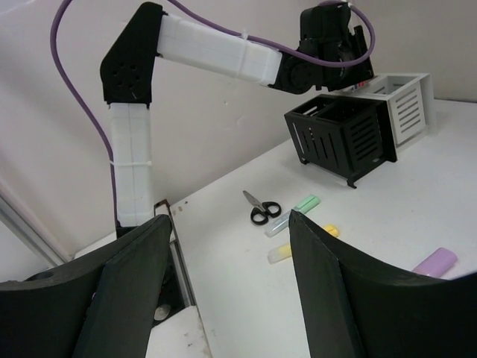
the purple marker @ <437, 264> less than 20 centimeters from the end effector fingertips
No.

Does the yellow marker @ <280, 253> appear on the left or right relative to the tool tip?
For the yellow marker @ <280, 253>, it's right.

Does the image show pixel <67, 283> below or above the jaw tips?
In the image, pixel <67, 283> is below the jaw tips.

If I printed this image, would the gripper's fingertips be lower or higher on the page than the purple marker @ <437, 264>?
In the image, the gripper's fingertips appear higher than the purple marker @ <437, 264>.

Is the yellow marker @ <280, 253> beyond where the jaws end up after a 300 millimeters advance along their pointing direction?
No.

